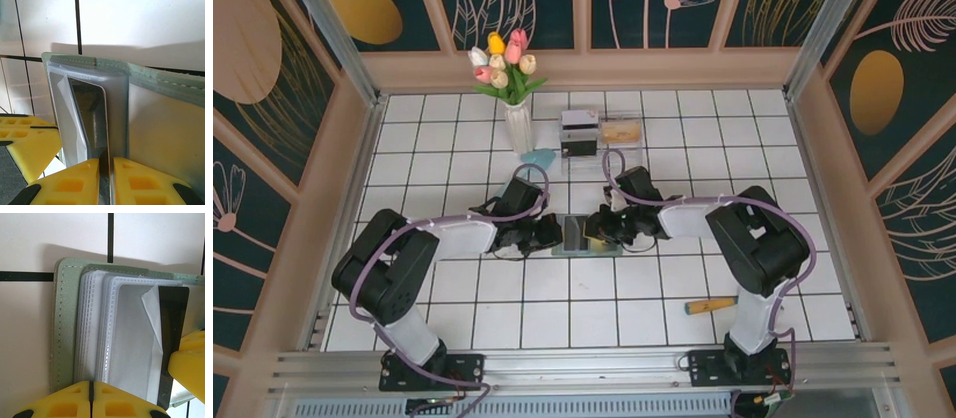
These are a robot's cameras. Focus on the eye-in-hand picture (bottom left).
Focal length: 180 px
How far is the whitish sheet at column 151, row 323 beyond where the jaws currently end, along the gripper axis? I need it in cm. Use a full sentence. The gripper's remaining advance to be level with the whitish sheet at column 151, row 323 is 1.8 centimeters.
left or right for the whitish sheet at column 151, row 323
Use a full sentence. Compared with the jaws, the whitish sheet at column 151, row 323 is off to the right.
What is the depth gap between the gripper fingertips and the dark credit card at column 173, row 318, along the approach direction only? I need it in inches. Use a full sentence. The axial distance from the jaws to the dark credit card at column 173, row 318 is 1.1 inches.
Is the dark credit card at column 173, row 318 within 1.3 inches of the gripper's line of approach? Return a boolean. False
